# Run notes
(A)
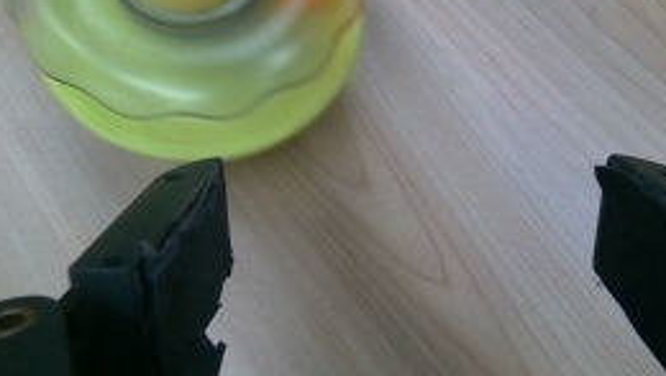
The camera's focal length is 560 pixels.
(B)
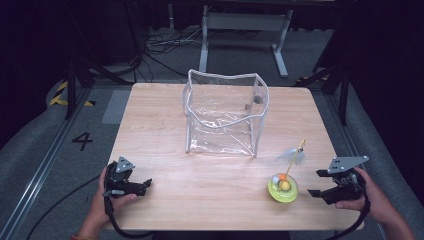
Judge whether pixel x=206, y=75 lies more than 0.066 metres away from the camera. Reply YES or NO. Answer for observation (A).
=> YES
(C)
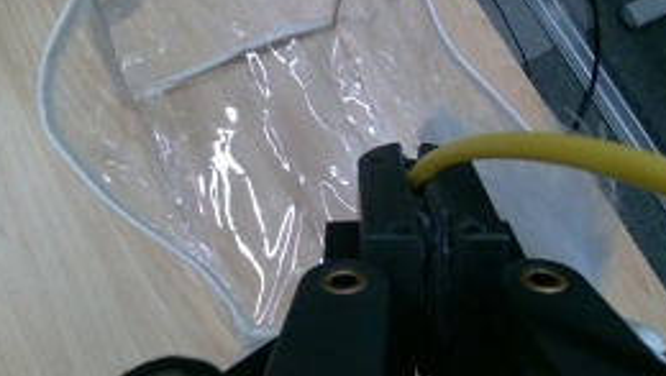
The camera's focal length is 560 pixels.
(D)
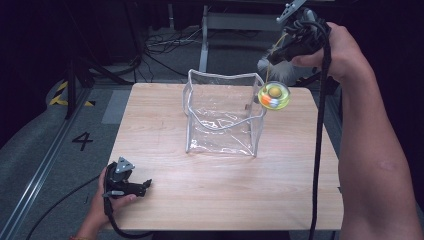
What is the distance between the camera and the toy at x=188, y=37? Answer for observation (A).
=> I'd estimate 0.128 metres.
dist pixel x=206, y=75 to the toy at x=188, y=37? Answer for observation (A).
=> ~0.010 metres
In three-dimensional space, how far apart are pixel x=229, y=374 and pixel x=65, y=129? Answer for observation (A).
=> It's about 0.095 metres.
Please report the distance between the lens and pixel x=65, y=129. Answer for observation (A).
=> Around 0.185 metres.
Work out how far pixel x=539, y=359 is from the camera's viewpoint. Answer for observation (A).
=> Estimated at 0.164 metres.
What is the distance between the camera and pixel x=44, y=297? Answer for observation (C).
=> The camera is 0.434 metres from pixel x=44, y=297.
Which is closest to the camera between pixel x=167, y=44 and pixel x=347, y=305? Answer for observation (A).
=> Pixel x=167, y=44, it seems.
